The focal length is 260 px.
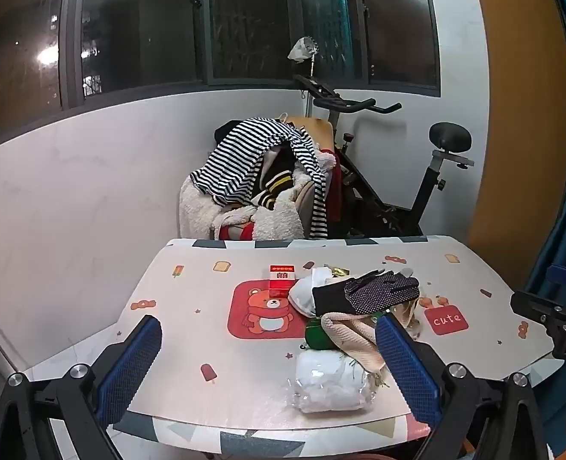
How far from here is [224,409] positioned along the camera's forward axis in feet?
1.040

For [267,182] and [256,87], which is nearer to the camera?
[267,182]

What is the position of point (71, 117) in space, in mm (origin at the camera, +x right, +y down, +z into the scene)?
(-801, -447, 698)

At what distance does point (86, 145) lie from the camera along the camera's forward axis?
0.785 meters

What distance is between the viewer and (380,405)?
1.026ft

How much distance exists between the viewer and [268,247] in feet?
2.461

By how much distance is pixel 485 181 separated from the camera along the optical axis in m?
0.629

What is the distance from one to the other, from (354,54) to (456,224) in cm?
126.2

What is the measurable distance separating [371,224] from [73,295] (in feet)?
4.704

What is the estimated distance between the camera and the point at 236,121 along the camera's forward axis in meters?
1.103

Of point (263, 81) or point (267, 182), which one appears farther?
point (263, 81)

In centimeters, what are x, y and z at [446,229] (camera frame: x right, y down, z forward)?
(92.3, -1.3, 128.1)

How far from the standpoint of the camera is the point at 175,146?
1.090 meters

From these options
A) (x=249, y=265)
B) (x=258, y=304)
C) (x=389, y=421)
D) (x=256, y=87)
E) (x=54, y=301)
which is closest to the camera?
(x=389, y=421)

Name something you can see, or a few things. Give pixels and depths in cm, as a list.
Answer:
- beige knit cloth (354,336): 35.6 cm
- cartoon-print tabletop (191,293): 55.9 cm
- small red-and-white carton (281,280): 56.6 cm
- black dotted glove (370,291): 40.4 cm

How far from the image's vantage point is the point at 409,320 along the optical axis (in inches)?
15.49

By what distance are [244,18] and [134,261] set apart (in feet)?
5.387

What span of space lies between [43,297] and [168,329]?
857 millimetres
